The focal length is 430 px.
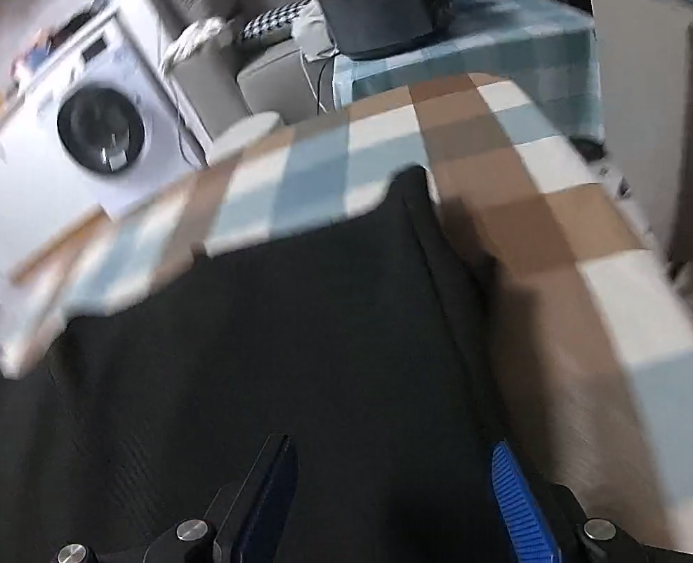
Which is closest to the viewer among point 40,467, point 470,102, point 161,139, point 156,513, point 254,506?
point 254,506

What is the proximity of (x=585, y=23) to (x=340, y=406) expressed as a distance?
101.4 cm

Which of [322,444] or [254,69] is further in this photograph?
[254,69]

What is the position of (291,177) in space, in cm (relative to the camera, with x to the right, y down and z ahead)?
(-5.3, -10.0, 40.2)

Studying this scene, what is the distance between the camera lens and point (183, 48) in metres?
1.451

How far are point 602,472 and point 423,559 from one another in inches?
2.95

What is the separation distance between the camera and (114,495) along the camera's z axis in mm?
200

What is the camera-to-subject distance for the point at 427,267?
0.215 m

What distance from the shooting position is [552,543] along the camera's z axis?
0.062 m

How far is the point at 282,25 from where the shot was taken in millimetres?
1584

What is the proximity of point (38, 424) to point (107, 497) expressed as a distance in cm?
15.1

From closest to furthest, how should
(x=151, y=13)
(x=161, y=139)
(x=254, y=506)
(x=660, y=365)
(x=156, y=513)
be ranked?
(x=254, y=506) → (x=660, y=365) → (x=156, y=513) → (x=151, y=13) → (x=161, y=139)

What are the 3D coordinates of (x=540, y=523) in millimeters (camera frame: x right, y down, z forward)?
(39, 48, 69)

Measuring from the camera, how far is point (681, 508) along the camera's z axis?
10.2 cm

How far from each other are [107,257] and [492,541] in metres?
0.523

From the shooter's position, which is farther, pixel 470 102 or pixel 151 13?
pixel 151 13

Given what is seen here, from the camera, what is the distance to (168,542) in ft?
0.213

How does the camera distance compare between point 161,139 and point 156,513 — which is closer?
point 156,513

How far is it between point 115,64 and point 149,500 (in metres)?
2.095

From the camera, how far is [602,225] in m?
0.205

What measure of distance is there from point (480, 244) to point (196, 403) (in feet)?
0.595

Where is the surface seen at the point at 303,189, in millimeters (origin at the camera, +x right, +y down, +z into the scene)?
(-39, -83, 378)

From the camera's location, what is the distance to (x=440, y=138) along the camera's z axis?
1.122ft
